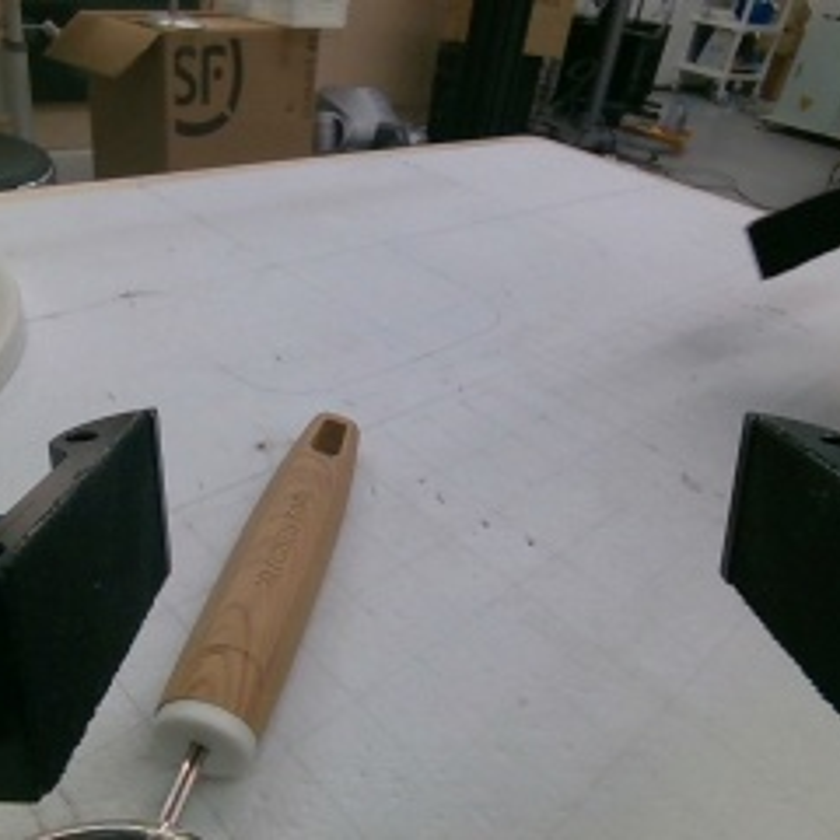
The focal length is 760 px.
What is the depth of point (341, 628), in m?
0.189
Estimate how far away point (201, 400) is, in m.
0.265
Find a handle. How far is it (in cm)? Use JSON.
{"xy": [271, 589], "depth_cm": 17.4}
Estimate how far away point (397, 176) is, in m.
0.528
